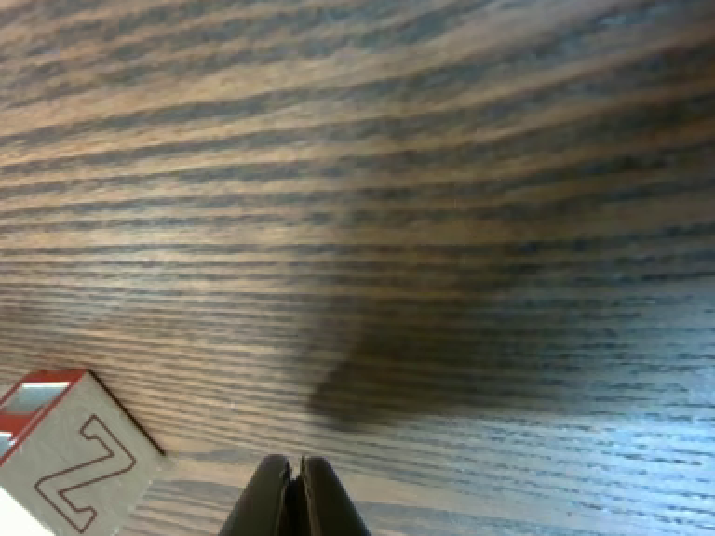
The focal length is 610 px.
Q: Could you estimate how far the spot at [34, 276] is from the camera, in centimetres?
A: 11.1 centimetres
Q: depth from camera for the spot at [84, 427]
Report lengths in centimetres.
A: 12.3 centimetres
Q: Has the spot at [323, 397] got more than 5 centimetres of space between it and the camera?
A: yes
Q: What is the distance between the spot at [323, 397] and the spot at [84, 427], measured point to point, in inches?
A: 2.4 inches
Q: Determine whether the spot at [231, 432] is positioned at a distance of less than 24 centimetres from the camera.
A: yes
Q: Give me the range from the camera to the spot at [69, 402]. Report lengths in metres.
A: 0.122 metres
